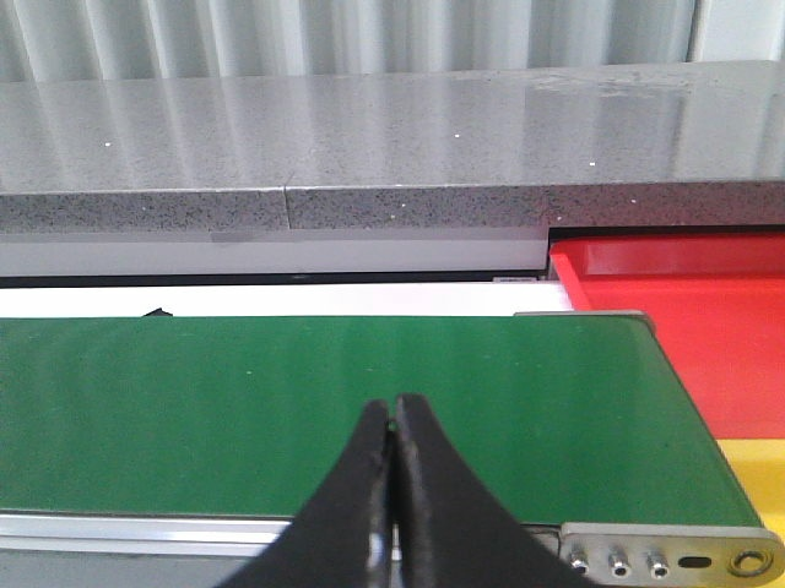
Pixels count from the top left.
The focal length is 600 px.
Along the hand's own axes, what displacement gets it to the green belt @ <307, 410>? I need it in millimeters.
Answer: Left 43mm, down 89mm and forward 151mm.
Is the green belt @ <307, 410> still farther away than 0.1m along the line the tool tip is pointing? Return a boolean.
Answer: True
